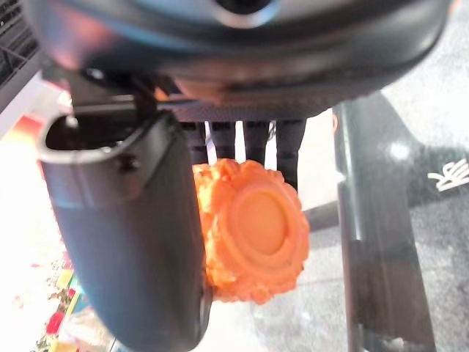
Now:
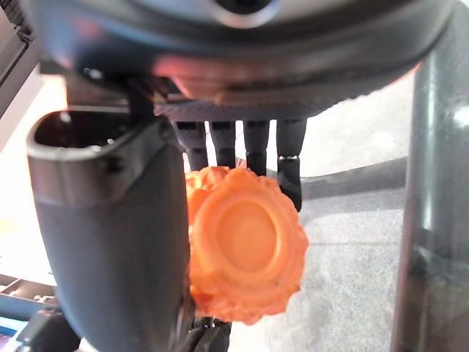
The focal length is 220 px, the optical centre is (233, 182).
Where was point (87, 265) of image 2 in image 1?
moved
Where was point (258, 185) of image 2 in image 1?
moved
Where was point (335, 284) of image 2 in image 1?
[311, 327]
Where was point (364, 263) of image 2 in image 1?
[334, 300]
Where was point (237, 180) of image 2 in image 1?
moved
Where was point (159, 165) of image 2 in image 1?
on the gripper
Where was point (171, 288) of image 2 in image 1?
on the gripper
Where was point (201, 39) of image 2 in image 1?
on the gripper
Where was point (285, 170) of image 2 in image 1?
moved
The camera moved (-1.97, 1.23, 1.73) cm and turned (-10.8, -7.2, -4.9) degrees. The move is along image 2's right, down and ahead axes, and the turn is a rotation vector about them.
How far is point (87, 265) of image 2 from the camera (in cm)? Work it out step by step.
In image 1: it moved, so can't triangulate
Estimated depth ≈ 5.2 cm
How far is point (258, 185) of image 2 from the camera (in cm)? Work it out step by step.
In image 1: it moved, so can't triangulate
Estimated depth ≈ 12.1 cm
